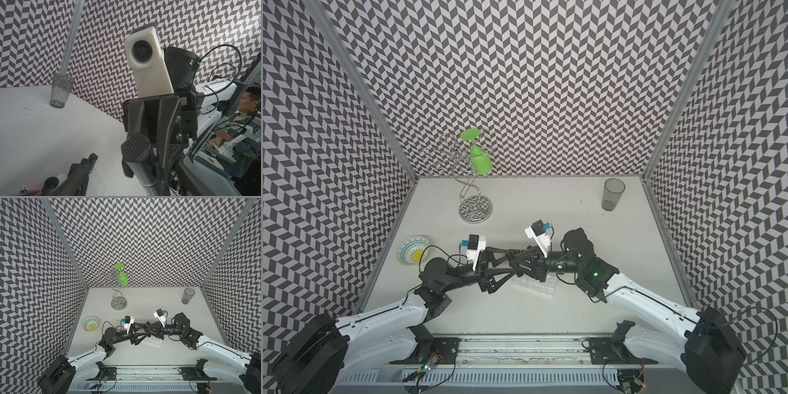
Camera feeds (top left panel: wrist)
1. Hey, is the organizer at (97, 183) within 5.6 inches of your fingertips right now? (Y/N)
N
